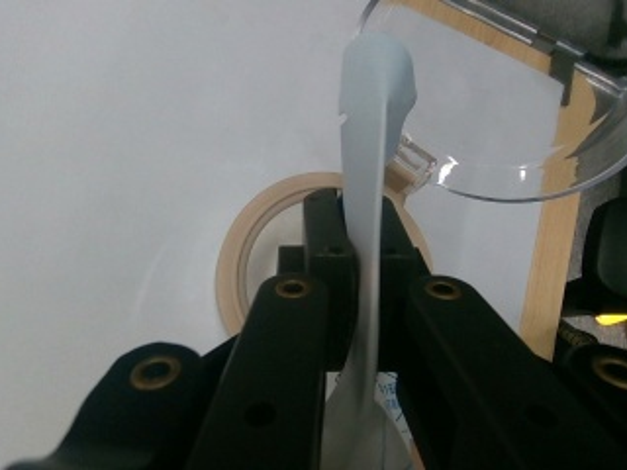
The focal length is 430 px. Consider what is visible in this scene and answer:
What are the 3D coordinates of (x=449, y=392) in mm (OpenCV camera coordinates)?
(20, 23, 61)

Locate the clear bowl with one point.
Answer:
(535, 167)

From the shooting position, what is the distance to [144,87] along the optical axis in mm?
247

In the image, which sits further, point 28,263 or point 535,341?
point 535,341

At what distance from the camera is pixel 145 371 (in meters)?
0.062

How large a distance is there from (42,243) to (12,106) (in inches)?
3.08

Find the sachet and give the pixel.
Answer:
[369, 177]

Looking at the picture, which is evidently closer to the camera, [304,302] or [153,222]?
[304,302]

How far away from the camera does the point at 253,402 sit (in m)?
0.054

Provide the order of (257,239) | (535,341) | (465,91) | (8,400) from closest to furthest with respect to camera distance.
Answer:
(257,239) → (8,400) → (535,341) → (465,91)

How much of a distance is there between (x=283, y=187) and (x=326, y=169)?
11.3 cm

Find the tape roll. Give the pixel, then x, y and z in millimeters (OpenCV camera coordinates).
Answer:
(238, 257), at (-26, 8, 149)

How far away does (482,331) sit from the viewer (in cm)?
6.7

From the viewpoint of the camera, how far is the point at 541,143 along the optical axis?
12.28 inches

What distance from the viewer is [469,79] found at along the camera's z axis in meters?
0.308

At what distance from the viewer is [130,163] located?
23.7 centimetres

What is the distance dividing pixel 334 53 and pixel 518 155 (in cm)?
15.0

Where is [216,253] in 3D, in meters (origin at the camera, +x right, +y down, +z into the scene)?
(-0.054, 0.010, 0.239)

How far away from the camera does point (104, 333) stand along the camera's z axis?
8.59 inches

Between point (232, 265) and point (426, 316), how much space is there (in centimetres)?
9.1
